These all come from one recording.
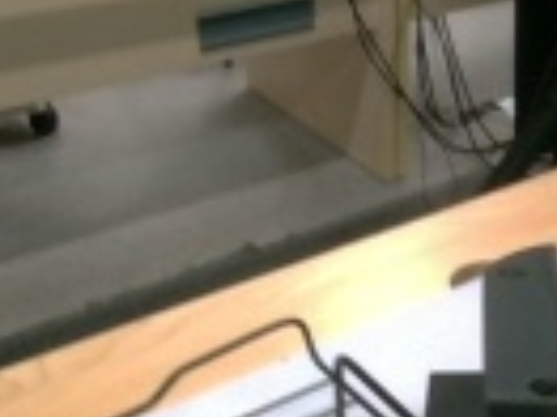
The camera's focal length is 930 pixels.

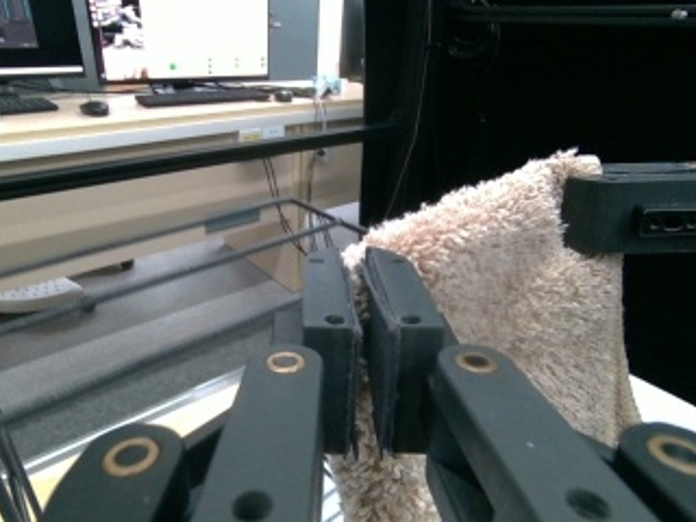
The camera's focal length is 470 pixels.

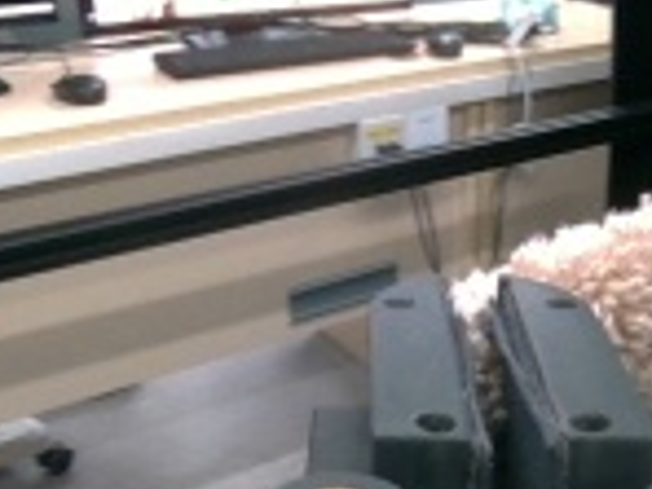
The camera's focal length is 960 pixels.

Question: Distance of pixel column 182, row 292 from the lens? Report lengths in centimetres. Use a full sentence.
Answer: The depth of pixel column 182, row 292 is 147 centimeters.

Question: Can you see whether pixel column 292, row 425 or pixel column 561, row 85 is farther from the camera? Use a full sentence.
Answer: When pixel column 292, row 425 and pixel column 561, row 85 are compared by camera distance, the farther is pixel column 292, row 425.

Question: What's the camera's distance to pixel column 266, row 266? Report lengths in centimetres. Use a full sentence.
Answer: The camera sees pixel column 266, row 266 at a depth of 153 centimeters.

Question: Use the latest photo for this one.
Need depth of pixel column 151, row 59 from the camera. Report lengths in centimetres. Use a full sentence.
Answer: The distance between the lens and pixel column 151, row 59 is 160 centimeters.

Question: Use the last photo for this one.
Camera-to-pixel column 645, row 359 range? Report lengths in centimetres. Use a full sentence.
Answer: The distance from the camera to pixel column 645, row 359 is 13 centimeters.

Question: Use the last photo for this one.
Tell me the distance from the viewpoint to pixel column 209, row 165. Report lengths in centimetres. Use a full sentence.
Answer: The depth of pixel column 209, row 165 is 138 centimeters.

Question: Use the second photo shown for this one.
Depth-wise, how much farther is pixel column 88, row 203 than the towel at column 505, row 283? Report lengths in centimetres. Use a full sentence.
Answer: The distance from the camera to pixel column 88, row 203 exceeds that to the towel at column 505, row 283 by 108 centimeters.

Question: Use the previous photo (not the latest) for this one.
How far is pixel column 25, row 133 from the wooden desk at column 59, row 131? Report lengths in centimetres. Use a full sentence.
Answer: The estimated distance from the wooden desk at column 59, row 131 to pixel column 25, row 133 is 8 centimeters.

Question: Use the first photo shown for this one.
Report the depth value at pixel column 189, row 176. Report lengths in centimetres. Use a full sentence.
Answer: Pixel column 189, row 176 is at a depth of 192 centimeters.

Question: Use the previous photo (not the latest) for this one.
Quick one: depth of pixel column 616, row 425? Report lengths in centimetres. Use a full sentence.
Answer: The distance from the camera to pixel column 616, row 425 is 18 centimeters.

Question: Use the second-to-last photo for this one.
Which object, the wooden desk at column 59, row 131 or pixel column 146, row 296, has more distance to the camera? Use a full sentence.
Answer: Between the wooden desk at column 59, row 131 and pixel column 146, row 296, the one lying at greater depth is pixel column 146, row 296.

